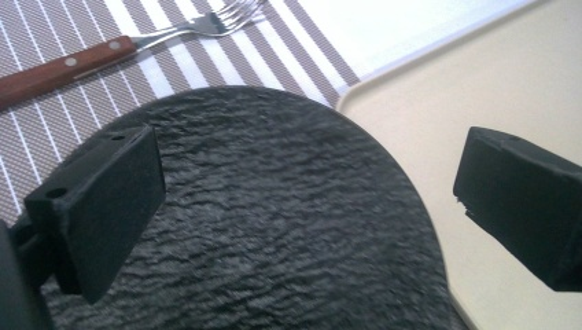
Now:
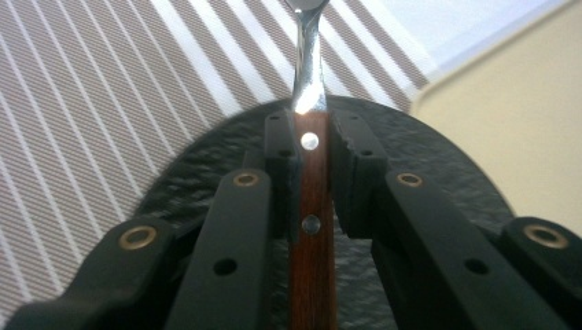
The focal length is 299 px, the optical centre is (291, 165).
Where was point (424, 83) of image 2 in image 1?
[356, 82]
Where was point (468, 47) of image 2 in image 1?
[405, 55]
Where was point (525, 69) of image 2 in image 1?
[456, 78]
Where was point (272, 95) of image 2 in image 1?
[209, 87]
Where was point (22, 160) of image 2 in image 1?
out of view
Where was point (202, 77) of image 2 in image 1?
[143, 67]
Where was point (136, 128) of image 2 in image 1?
[71, 109]
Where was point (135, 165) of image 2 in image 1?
[64, 143]
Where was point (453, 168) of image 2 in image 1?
[371, 159]
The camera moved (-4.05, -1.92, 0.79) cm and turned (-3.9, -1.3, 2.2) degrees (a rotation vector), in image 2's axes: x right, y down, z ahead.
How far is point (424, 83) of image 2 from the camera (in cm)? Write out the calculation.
Match in image 1: (356, 82)
Lens distortion: small
Corrected for the turn = (356, 82) rotated by (3.9, 1.3, -2.2) degrees = (361, 56)
Disparity in x = 361 - 424 = -63 px
Pixels from centre = 361 - 291 = 70 px
Depth = (focal length × move right - pixels from centre × move ahead) / disparity = (299 × (-4.05) - 70 × 0.79) / (-63) = (-1210.95 - 55.3) / (-63) = -1266.25 / (-63) = 20.1 cm
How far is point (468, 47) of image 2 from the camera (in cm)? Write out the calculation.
Match in image 1: (405, 55)
Lens distortion: small
Corrected for the turn = (405, 55) rotated by (3.9, 1.3, -2.2) degrees = (411, 25)
Disparity in x = 411 - 468 = -57 px
Pixels from centre = 411 - 291 = 120 px
Depth = (focal length × move right - pixels from centre × move ahead) / disparity = (299 × (-4.05) - 120 × 0.79) / (-57) = (-1210.95 - 94.8) / (-57) = -1305.75 / (-57) = 22.9 cm
